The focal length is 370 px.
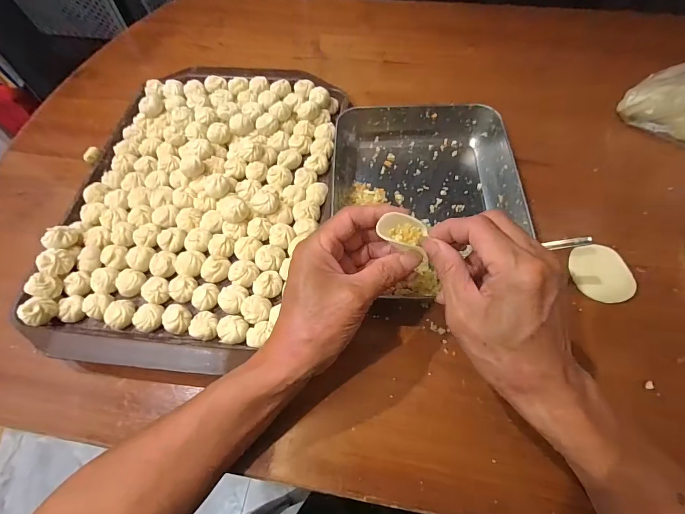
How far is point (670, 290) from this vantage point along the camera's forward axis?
37.4cm

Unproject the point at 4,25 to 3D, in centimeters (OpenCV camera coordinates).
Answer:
(-93.8, -64.3, 104.2)

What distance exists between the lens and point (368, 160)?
47.5cm

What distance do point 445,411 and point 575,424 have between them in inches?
4.65

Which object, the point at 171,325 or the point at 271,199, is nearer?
the point at 171,325

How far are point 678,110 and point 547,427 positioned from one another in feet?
1.462

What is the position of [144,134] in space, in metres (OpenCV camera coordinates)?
(-0.263, -0.163, 0.495)

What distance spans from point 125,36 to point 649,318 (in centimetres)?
84.1

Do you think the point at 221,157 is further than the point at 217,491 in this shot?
No

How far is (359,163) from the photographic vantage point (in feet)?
1.552

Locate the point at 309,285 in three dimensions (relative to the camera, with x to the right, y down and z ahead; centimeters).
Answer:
(-2.3, 2.0, 26.4)

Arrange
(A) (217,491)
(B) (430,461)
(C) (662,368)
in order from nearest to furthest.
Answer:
(B) (430,461), (C) (662,368), (A) (217,491)

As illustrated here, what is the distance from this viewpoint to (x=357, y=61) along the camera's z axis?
560 mm

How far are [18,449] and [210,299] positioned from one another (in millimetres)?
1231

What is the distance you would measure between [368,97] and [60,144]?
0.429m

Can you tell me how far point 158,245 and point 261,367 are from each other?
0.222 metres

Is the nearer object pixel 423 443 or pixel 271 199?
pixel 423 443

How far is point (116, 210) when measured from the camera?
1.400 ft

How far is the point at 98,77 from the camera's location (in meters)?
0.586

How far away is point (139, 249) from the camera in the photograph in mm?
392

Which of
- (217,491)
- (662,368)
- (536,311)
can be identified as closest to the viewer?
(536,311)

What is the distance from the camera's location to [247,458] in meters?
0.311

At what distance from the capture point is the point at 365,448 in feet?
1.038
